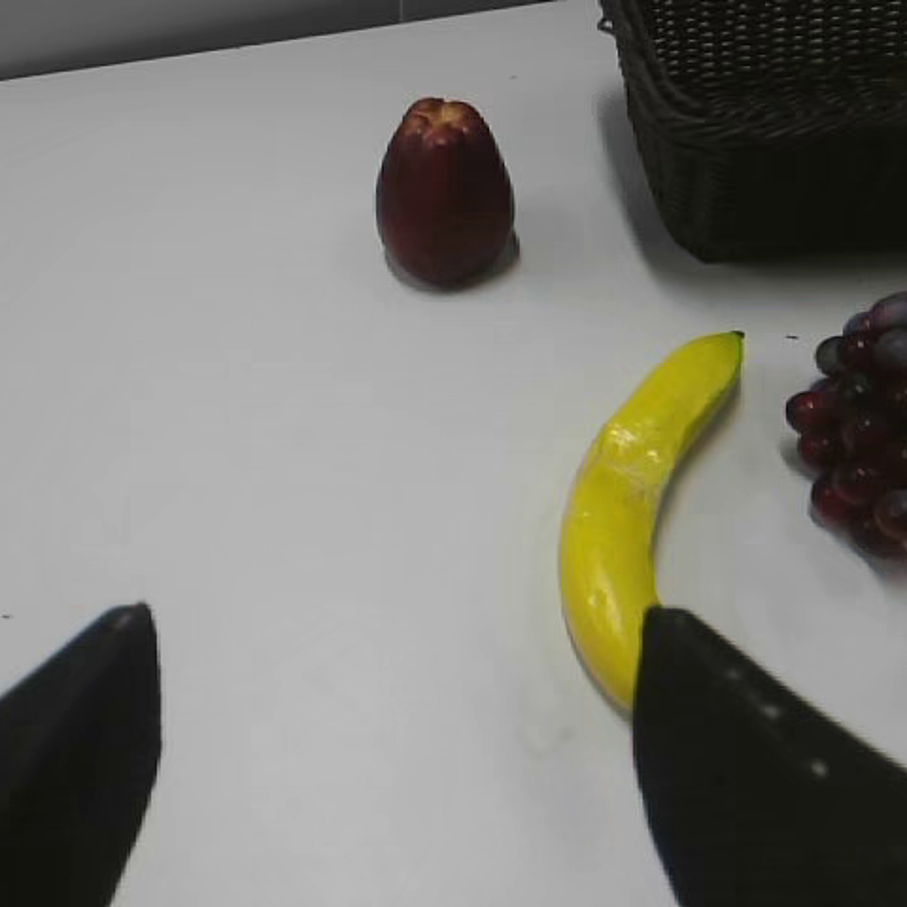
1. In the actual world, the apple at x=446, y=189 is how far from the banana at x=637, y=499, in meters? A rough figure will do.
Approx. 0.17 m.
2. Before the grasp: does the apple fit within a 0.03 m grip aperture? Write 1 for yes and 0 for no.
0
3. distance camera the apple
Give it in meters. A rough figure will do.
Approx. 0.43 m.
